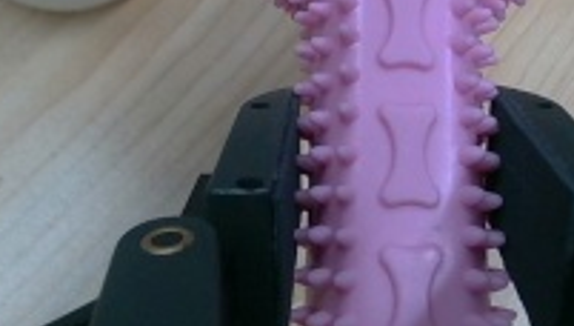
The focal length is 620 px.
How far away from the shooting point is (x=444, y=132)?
81 mm

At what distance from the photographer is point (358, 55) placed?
0.274ft

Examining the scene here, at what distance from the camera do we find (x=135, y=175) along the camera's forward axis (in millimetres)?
195

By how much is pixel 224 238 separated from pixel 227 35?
14.3 cm

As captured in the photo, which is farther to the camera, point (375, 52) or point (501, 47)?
point (501, 47)

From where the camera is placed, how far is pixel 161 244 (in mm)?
72

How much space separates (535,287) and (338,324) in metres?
0.027

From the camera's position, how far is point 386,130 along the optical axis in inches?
3.20

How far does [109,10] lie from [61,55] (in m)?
0.022

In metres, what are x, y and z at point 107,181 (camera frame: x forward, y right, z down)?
(0.194, -0.054, 0.005)

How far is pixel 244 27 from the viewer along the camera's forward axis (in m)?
0.209

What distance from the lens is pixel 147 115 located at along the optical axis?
0.200 m

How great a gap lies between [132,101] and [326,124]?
5.14 inches

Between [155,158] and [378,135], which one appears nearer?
[378,135]

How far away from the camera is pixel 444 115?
0.082 metres

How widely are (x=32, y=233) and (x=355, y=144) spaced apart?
0.139 meters

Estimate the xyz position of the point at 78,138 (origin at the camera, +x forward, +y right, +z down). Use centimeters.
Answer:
(19.8, -6.4, -0.8)

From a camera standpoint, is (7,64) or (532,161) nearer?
(532,161)

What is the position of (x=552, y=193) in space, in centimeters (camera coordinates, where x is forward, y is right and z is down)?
(7.4, 3.2, 0.4)

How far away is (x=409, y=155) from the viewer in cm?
8.0
